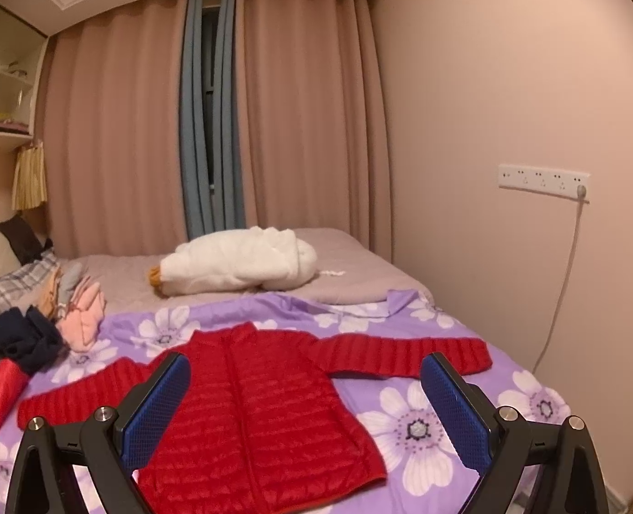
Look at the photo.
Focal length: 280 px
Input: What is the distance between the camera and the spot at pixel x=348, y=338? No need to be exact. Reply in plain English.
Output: The depth is 64 cm.
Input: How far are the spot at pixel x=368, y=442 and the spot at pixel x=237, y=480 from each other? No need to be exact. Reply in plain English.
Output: 20 cm or so.
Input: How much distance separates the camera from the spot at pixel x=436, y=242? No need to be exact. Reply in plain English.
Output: Depth: 135 cm.
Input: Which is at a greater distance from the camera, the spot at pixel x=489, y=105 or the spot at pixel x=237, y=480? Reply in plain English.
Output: The farther one is the spot at pixel x=489, y=105.
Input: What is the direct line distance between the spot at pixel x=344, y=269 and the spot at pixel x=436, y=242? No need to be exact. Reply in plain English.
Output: Around 61 cm, point to point.
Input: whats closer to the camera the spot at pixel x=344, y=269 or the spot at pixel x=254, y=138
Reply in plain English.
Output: The spot at pixel x=344, y=269 is the nearer one.
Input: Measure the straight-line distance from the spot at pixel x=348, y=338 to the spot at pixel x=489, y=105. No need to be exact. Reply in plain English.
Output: Best guess: 100 cm.
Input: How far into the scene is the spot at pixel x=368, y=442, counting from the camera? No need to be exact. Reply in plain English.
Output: I'd say 35 cm.
